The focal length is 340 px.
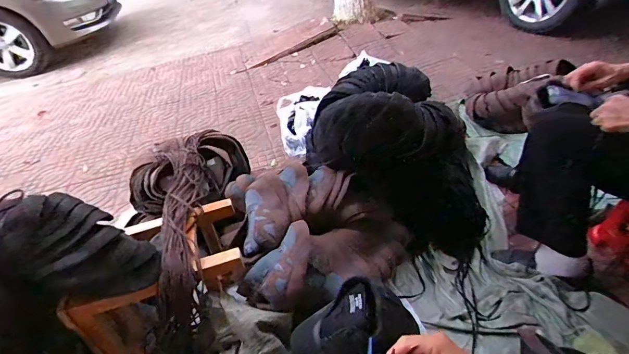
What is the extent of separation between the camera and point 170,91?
7.687ft

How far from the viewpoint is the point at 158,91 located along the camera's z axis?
2.373 meters

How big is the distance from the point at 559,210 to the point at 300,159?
90.5 cm

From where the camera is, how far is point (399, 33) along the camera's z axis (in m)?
2.313

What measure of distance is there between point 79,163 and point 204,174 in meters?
1.070

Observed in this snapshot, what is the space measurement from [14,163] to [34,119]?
0.558 meters

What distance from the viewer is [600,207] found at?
1018mm

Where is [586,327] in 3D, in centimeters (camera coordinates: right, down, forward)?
(63.0, 34.8, 79.5)

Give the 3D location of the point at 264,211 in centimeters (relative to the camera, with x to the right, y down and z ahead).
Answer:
(-12.9, 8.9, 89.3)

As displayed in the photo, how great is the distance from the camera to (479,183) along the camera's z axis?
1.138 m

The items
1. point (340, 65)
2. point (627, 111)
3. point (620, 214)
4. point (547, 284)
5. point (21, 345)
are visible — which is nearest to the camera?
point (627, 111)

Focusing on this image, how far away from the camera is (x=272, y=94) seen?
2.106m

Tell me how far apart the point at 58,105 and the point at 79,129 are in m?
0.524

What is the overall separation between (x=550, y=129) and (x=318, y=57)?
63.01 inches

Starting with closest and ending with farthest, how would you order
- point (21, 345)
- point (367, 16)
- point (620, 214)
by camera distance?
point (21, 345)
point (620, 214)
point (367, 16)

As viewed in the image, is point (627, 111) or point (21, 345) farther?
point (21, 345)

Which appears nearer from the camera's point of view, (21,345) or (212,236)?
(21,345)

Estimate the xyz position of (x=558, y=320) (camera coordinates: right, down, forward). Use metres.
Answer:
(0.586, 0.344, 0.824)

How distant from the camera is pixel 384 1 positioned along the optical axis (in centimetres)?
244.1

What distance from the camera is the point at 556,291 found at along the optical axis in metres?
0.859

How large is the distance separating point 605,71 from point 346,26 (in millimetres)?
1802

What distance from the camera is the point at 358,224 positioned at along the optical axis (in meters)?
0.974

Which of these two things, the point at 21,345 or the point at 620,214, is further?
the point at 620,214
